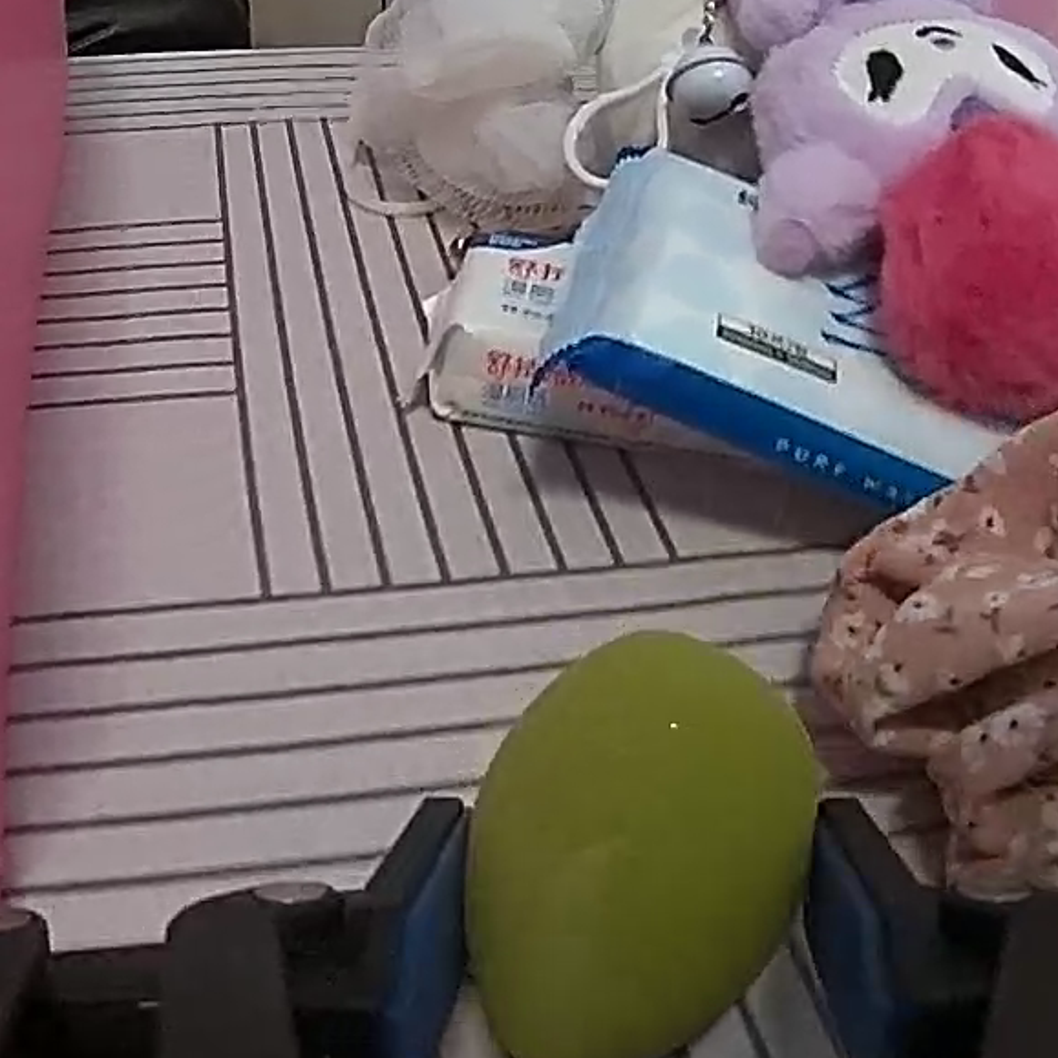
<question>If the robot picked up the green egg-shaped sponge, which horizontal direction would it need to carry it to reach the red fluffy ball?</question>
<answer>Right</answer>
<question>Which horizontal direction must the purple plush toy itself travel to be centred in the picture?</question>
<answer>Left</answer>
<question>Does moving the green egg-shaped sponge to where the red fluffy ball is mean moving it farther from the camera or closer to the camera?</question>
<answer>Farther</answer>
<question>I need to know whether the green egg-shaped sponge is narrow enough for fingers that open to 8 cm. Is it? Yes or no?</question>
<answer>Yes</answer>
